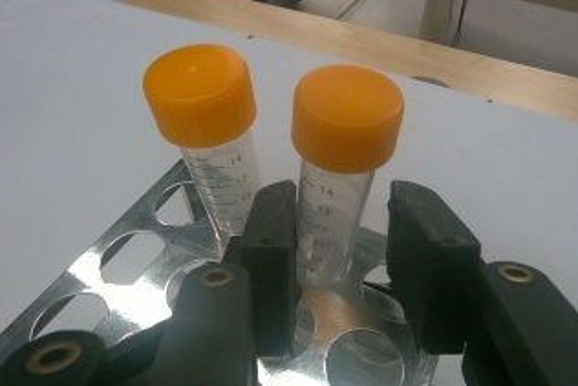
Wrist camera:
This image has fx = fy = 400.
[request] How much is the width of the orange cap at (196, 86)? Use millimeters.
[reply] 20 mm wide.
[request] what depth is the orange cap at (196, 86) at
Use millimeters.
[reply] Looks like 75 mm.
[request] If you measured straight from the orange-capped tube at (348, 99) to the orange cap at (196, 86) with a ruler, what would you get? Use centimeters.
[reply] Best guess: 2.9 cm.
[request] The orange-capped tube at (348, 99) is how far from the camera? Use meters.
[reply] Roughly 0.074 m.
